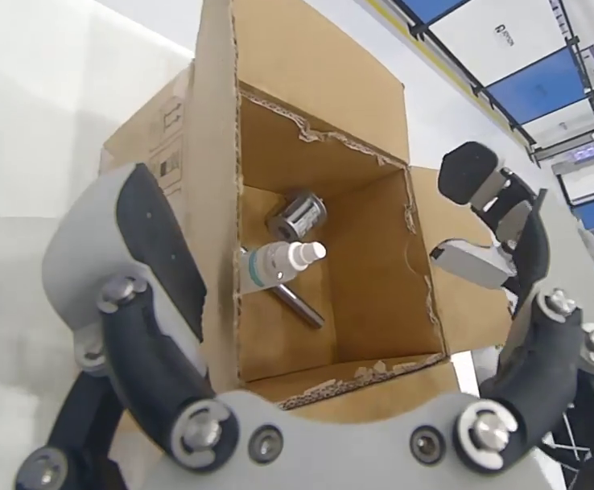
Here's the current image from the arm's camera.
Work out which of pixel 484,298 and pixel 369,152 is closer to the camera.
pixel 369,152
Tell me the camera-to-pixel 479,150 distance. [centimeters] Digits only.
29.0
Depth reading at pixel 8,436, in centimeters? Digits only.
29.7
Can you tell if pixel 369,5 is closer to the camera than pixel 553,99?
Yep.
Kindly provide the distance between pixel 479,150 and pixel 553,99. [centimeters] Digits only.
497.1
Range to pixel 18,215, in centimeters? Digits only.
32.3
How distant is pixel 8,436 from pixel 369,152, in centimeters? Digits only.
37.9
